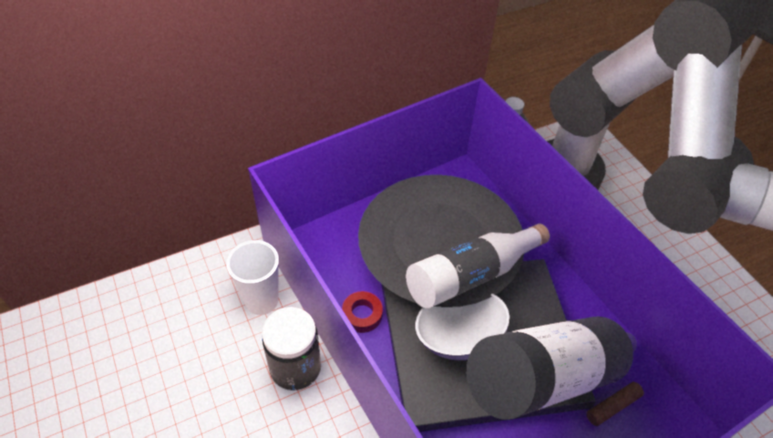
### depth of the bowl seen at x=460, y=327
Use inches. Just the number.
35.1

### depth of the cylinder seen at x=614, y=403
Use inches. Just the number.
33.1

### depth of the bottle seen at x=547, y=364
Use inches. Just the number.
26.4

